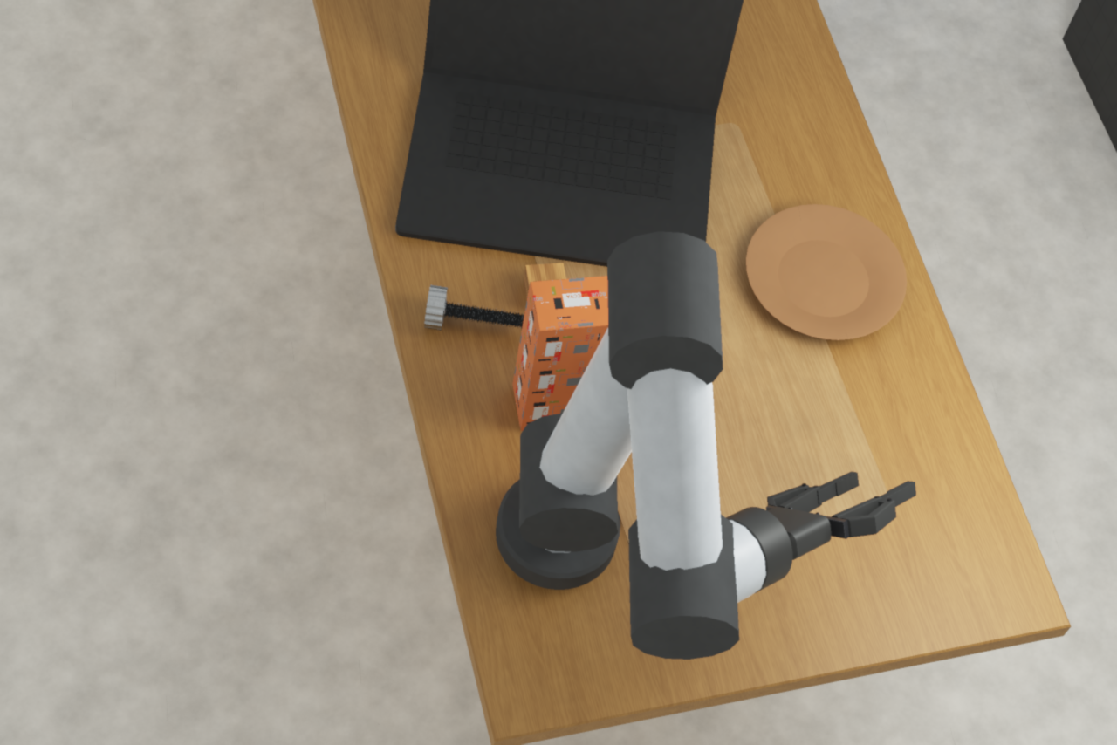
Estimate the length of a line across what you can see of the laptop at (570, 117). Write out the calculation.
Actual span ≈ 35.2 cm
Edges: (419, 95), (713, 139)
Span in pixels = √((713 − 419)² + (139 − 95)²) = 297 px
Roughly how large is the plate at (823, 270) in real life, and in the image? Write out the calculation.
Actual span ≈ 18.4 cm
Edges: (750, 244), (902, 299)
Span in pixels = √((902 − 750)² + (299 − 244)²) = 162 px
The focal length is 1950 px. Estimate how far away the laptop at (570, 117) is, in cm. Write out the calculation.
Distance = focal length × actual span / span in pixels = 1950 × 35.2 / 297 = 231.1 cm
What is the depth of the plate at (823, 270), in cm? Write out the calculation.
Distance = focal length × actual span / span in pixels = 1950 × 18.4 / 162 = 221.5 cm
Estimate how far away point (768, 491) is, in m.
2.085
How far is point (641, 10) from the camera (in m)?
2.229
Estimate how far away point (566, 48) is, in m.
2.275
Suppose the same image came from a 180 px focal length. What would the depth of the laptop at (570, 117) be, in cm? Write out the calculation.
Distance = focal length × actual span / span in pixels = 180 × 35.2 / 297 = 21.3 cm
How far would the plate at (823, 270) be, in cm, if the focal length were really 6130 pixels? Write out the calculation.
Distance = focal length × actual span / span in pixels = 6130 × 18.4 / 162 = 696.2 cm
